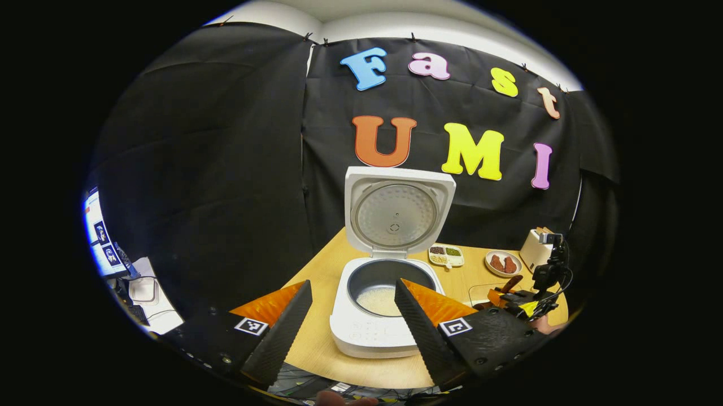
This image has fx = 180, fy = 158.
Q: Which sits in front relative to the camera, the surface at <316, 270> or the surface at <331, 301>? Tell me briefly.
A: The surface at <331, 301>, it seems.
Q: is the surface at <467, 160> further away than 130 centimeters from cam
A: No
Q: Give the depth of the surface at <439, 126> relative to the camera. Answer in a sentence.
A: I'd estimate 72.1 centimeters.
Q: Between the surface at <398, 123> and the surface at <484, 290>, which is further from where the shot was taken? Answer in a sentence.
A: The more distant is the surface at <398, 123>.
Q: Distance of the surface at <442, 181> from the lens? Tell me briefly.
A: 31.8 centimeters.
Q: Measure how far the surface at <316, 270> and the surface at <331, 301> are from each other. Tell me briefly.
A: Best guess: 15.1 centimeters.
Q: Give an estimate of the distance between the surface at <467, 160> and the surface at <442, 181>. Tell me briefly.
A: About 58.6 centimeters apart.
